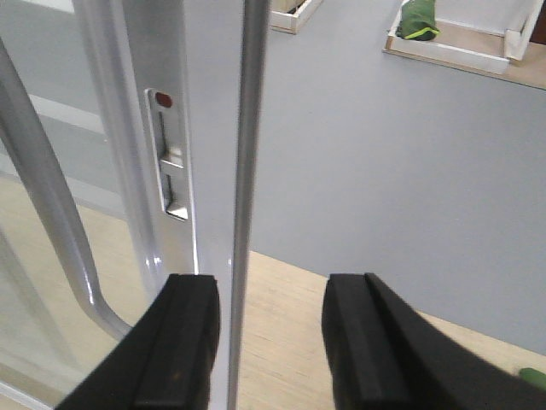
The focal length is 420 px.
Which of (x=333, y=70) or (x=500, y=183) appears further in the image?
(x=333, y=70)

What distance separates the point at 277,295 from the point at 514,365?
65.3 centimetres

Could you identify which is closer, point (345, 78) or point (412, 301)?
point (412, 301)

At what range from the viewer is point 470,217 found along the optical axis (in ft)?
4.992

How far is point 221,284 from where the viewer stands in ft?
1.043

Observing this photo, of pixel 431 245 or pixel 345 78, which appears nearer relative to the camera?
pixel 431 245

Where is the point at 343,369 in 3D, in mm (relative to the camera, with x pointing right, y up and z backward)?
(16, -40, -97)

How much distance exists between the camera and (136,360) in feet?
0.279

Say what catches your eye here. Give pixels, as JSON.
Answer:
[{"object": "handle", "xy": [47, 214]}]

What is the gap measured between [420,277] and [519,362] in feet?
1.084

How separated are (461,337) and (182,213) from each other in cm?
112.4

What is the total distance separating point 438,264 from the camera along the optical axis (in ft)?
4.466

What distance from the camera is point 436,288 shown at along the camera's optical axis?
1295 millimetres

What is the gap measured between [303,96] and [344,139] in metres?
0.355

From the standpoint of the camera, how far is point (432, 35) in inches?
89.26

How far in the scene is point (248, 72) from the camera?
0.684 feet

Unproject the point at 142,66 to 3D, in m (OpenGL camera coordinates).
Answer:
(-0.069, 0.066, -0.223)

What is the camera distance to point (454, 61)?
232.0 cm
